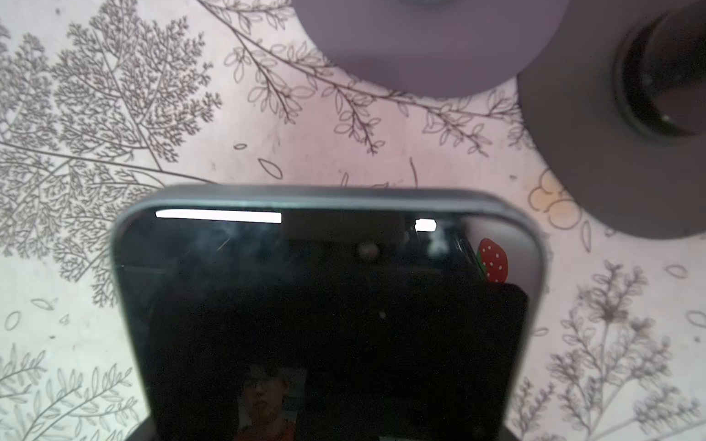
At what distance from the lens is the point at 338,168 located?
3.70 inches

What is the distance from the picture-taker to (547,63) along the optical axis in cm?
9.4

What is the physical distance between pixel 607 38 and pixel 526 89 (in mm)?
25

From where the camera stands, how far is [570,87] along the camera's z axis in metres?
0.095

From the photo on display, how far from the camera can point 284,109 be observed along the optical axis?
0.300 ft

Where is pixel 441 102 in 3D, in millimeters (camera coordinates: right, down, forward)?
(25, -33, 94)

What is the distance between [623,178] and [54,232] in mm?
176

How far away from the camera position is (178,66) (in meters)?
0.088

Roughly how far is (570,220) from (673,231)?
0.029 m

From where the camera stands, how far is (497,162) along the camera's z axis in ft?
0.318

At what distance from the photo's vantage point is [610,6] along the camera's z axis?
94 millimetres

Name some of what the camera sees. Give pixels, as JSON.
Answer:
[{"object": "glossy black-screened phone", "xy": [328, 311]}]

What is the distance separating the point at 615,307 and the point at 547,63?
0.071 m

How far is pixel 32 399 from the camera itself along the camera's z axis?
0.094m

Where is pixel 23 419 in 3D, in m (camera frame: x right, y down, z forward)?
(-0.114, 0.065, 0.095)

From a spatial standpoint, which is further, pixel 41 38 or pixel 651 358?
pixel 651 358
